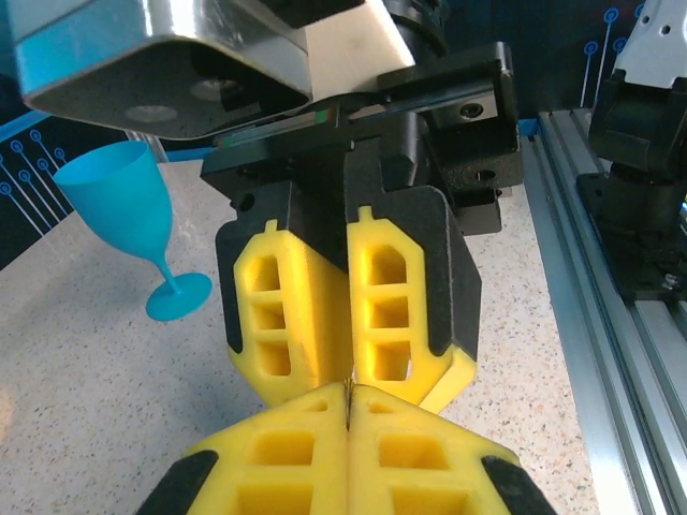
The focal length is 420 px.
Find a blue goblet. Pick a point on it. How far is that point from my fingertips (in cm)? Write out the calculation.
Where the fingertips would meet: at (349, 410), depth ≈ 9.3 cm
Blue goblet: at (113, 185), depth ≈ 33.7 cm
Forward = object depth - fingertip depth = 33.7 - 9.3 = 24.4 cm
Right of the fingertips ≈ -18.8 cm
Down from the fingertips ≈ -9.3 cm
Total distance = sqrt(forward^2 + right^2 + down^2) = sqrt(24.4^2 + (-18.8)^2 + (-9.3)^2) = 32.2 cm
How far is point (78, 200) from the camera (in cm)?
34.4
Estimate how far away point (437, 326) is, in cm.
9.6
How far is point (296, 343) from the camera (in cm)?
11.2
